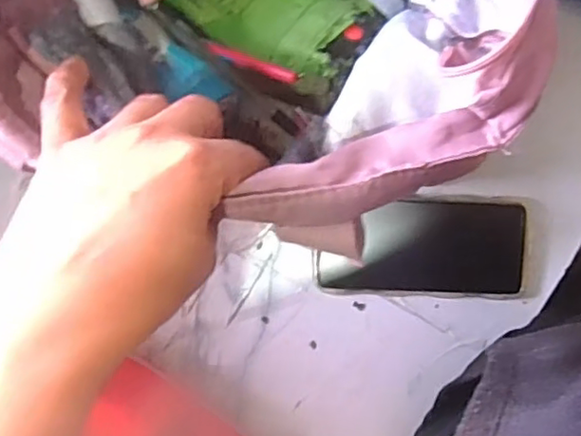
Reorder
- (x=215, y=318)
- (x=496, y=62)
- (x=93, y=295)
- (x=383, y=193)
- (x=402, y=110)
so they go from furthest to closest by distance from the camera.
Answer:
(x=215, y=318) → (x=402, y=110) → (x=383, y=193) → (x=496, y=62) → (x=93, y=295)

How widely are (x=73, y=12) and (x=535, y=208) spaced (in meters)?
0.338

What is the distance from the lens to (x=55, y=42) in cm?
32.8

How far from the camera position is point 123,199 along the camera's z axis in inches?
9.63

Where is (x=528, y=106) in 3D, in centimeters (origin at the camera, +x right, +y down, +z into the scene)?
(10.9, -5.2, 27.4)

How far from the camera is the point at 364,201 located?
285 mm

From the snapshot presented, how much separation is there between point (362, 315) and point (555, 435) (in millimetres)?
335

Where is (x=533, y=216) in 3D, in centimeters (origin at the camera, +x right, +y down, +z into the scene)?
(19.3, -0.2, 47.2)

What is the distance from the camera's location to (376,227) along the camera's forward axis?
491 millimetres

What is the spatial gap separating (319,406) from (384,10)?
32.6cm

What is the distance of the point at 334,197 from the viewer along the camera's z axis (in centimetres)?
28.2

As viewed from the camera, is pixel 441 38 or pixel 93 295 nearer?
pixel 93 295

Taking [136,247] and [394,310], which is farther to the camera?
[394,310]

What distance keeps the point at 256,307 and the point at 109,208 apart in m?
0.296

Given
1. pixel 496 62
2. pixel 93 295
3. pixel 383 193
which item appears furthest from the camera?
pixel 383 193

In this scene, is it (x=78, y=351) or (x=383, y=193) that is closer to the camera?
(x=78, y=351)

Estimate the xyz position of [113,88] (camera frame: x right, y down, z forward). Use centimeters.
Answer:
(-8.0, -6.0, 31.7)

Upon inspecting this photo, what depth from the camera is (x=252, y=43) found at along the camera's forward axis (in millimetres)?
358

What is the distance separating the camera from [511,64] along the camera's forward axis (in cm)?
25.6

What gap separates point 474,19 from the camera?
1.043 ft

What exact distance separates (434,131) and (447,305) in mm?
243

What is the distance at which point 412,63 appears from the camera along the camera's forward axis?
313 mm

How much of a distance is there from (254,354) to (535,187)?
270 mm
